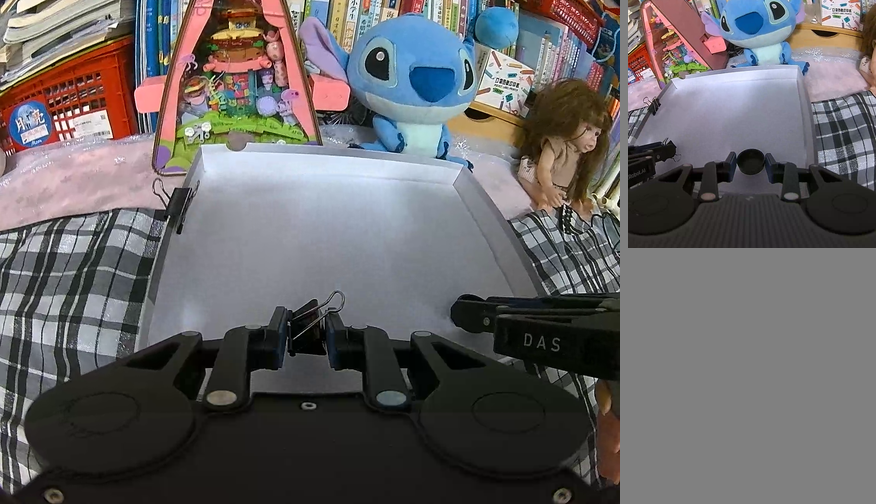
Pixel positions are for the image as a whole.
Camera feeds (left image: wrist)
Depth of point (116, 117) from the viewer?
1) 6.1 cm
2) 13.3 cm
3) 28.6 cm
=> 3
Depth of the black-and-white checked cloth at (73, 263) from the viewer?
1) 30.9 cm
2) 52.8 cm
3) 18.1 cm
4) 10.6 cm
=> 3
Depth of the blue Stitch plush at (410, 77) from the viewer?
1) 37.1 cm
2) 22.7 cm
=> 2
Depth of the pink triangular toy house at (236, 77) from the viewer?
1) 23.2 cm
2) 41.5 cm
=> 1
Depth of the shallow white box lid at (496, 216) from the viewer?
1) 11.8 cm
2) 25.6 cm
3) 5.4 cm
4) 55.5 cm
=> 2
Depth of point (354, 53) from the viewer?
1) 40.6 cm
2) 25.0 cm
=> 2
